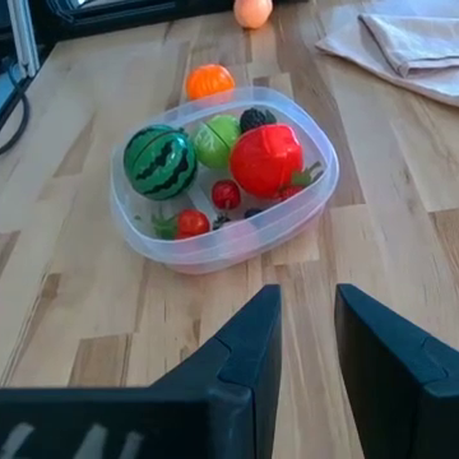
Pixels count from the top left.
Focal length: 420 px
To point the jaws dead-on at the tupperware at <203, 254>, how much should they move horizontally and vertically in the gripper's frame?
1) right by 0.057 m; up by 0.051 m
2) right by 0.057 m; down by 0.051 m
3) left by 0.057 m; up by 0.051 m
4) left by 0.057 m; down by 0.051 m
4) left by 0.057 m; down by 0.051 m
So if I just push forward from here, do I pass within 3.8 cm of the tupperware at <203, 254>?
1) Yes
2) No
2) No
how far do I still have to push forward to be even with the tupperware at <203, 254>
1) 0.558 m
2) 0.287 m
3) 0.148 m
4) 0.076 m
3) 0.148 m
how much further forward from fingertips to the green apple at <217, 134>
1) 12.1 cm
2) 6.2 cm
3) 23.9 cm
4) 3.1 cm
3) 23.9 cm
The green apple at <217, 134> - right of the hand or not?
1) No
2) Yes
1) No
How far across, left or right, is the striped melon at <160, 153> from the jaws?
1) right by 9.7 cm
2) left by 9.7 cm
2) left by 9.7 cm
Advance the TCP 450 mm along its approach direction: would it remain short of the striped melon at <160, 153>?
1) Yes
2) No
2) No
